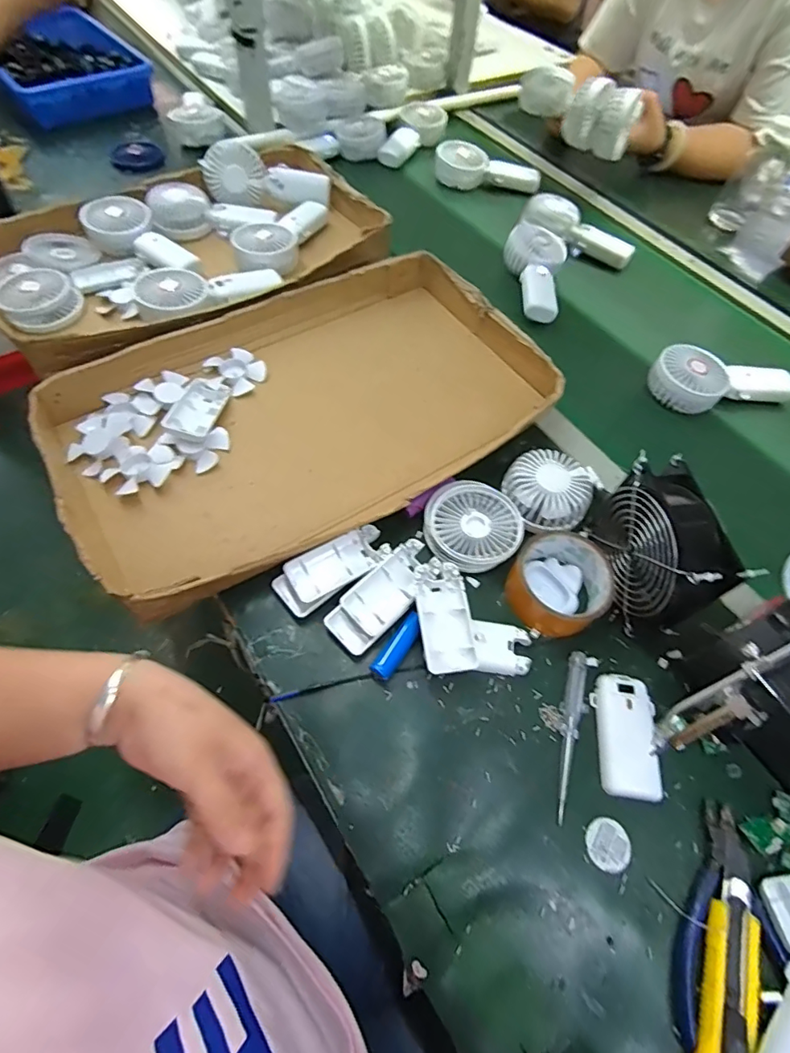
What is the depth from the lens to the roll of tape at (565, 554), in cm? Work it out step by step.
Edge pixels: (504, 585), (614, 585)
Physical size parallel to the image plane: about 10.1 cm
Size in the image = 614 - 504 = 110 px
Focal length: about 490 px
Depth = focal length * physical size / size in the image = 490 * 10.1 / 110 = 45.0 cm
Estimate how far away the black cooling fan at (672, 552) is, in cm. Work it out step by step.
Edge pixels: (633, 462), (717, 600)
Physical size parallel to the image plane: about 14.4 cm
Size in the image = sqrt((717 - 633)^2 + (600 - 462)^2) = 162 px
Depth = focal length * physical size / size in the image = 490 * 14.4 / 162 = 43.6 cm
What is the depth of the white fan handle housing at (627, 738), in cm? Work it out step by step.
Edge pixels: (620, 674), (633, 800)
Physical size parallel to the image plane: about 10.4 cm
Size in the image = sqrt((633 - 620)^2 + (800 - 674)^2) = 127 px
Depth = focal length * physical size / size in the image = 490 * 10.4 / 127 = 40.1 cm
